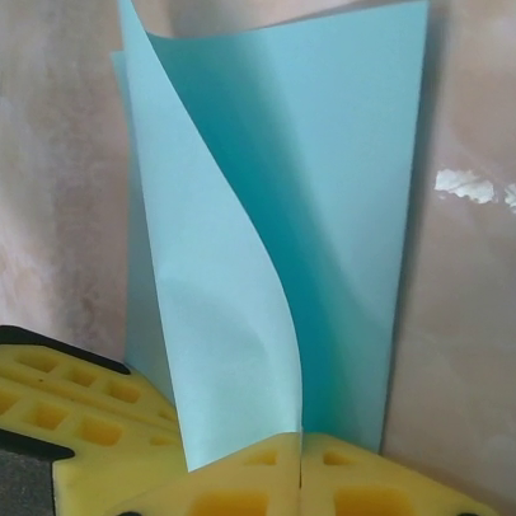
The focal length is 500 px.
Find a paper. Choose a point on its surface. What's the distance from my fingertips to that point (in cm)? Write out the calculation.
Where the fingertips would meet: pixel (303, 458), depth ≈ 9.3 cm
Paper: pixel (290, 117), depth ≈ 9.0 cm
Ahead = object depth - fingertip depth = 9.0 - 9.3 = -0.3 cm
Right of the fingertips ≈ -0.2 cm
Down from the fingertips ≈ -6.3 cm
Distance = √(ahead² + right² + down²) = √((-0.3)² + (-0.2)² + (-6.3)²) = 6.3 cm
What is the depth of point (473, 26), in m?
0.068
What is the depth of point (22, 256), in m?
0.212
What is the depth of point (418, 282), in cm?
7.9
